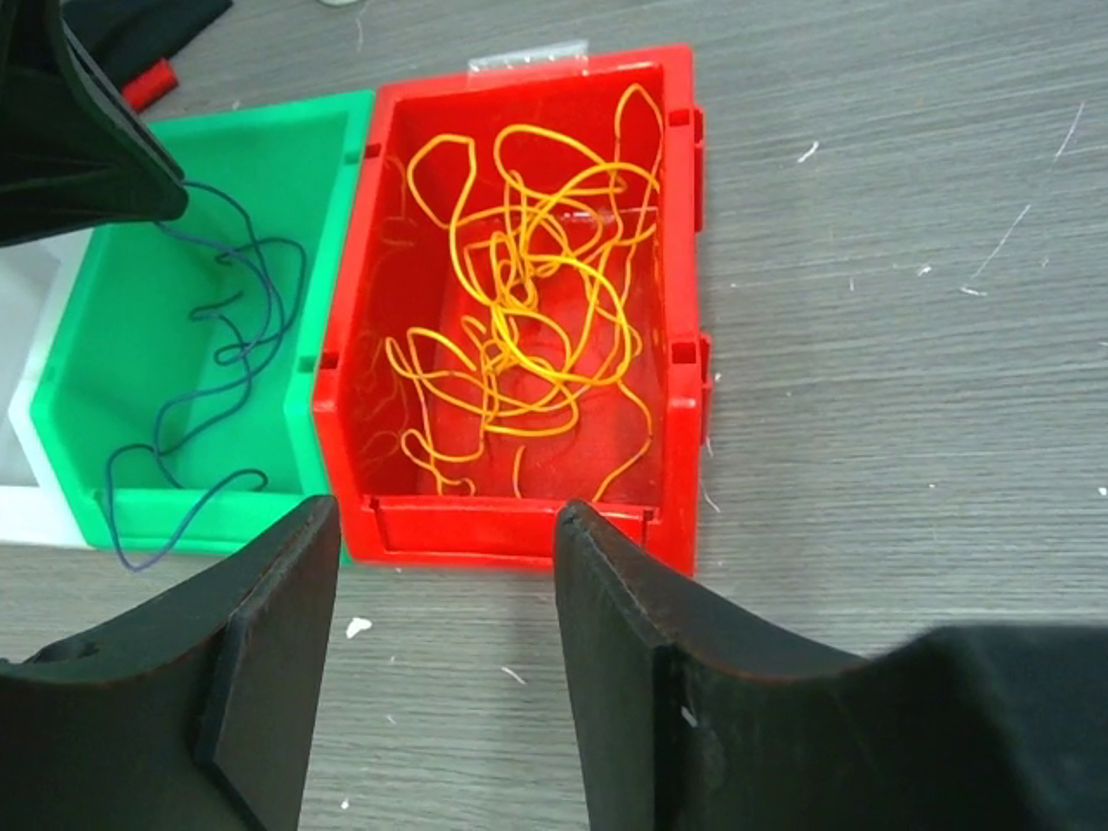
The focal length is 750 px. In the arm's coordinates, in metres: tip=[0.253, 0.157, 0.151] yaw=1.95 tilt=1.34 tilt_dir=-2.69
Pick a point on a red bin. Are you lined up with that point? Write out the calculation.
Red bin: pixel (520, 528)
Spot straight below the gripper: (569, 636)
Offset right in the picture ≈ -0.006 m
Offset up in the picture ≈ 0.027 m
Picture right, in the arm's axes = (cos(yaw), sin(yaw)) = (cos(1.95), sin(1.95)) = (-0.370, 0.929)
Picture up, in the arm's axes = (-sin(yaw), cos(yaw)) = (-0.929, -0.370)
Move = offset right * picture right + offset up * picture up = -0.006 * (-0.370, 0.929) + 0.027 * (-0.929, -0.370) = (-0.023, -0.016) m
Target = tip + move = (0.253, 0.157) + (-0.023, -0.016) = (0.230, 0.141) m
Length of the move = sqrt((-0.023)^2 + (-0.016)^2) = 0.028 m
Lined up (within 0.02 m)? 0.028 >= 0.02, so no
